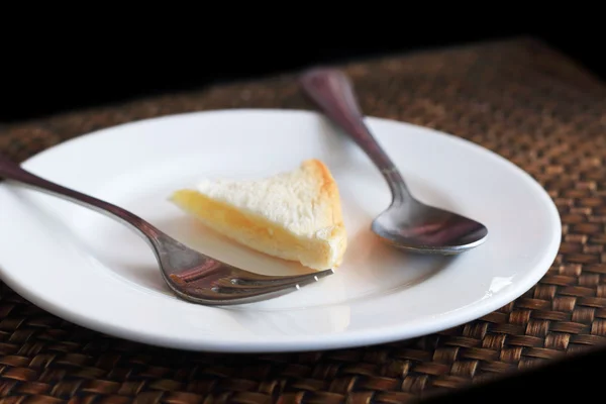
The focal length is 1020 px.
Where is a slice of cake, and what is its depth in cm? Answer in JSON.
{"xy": [276, 214], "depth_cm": 34.6}
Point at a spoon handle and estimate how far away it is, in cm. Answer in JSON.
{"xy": [350, 120], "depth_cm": 41.9}
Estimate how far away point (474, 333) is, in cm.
30.7
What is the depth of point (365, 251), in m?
0.345
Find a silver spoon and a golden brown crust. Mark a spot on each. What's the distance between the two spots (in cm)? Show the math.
Silver spoon: pixel (403, 205), depth: about 36.4 cm
Golden brown crust: pixel (329, 204), depth: about 35.3 cm
Offset in the image plane: about 2.7 cm
Depth offset = 36.4 - 35.3 = 1.1 cm
Straight-line distance = sqrt(offset in the image plane^2 + depth offset^2) = sqrt(2.7^2 + 1.1^2) = 2.9 cm
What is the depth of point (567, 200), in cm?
38.7
